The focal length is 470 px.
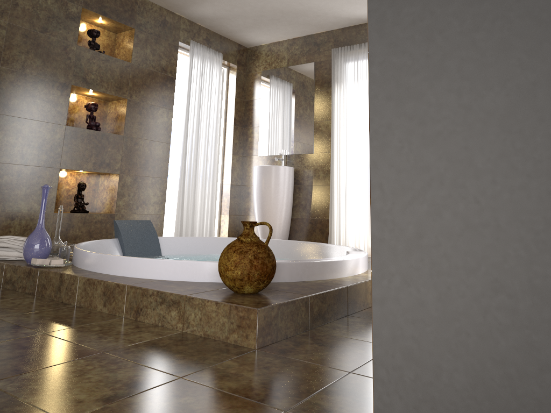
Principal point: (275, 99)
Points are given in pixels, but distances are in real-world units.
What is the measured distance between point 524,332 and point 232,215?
5.11 metres

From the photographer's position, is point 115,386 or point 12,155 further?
point 12,155

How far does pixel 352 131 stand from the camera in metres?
4.98

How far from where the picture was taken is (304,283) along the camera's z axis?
82.6 inches

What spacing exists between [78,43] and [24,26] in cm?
71

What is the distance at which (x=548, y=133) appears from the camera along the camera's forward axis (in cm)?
62

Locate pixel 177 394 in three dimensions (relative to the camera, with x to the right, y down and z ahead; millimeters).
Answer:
(-238, 714, 1126)

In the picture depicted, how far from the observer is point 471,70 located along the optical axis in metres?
0.70

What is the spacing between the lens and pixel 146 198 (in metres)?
4.51

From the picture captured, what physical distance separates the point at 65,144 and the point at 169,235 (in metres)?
2.33

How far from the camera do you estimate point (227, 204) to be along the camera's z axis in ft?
18.1

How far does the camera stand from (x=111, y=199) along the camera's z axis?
427 cm

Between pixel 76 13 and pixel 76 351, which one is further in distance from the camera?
pixel 76 13

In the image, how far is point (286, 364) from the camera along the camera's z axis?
1371 mm

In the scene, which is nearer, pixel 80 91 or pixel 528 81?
pixel 528 81

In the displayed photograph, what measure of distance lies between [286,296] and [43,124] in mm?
2806

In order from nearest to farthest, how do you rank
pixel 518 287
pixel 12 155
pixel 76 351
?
pixel 518 287, pixel 76 351, pixel 12 155

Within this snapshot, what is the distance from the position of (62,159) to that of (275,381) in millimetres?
3158

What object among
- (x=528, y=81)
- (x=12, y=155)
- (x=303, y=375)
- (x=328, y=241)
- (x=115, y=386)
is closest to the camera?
(x=528, y=81)

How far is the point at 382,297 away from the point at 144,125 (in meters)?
4.14

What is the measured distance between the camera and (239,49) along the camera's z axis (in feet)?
19.6

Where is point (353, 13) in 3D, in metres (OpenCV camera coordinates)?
(0.83, -0.92, 4.94)

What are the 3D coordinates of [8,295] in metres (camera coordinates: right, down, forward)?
(-1.28, 0.94, 2.23)
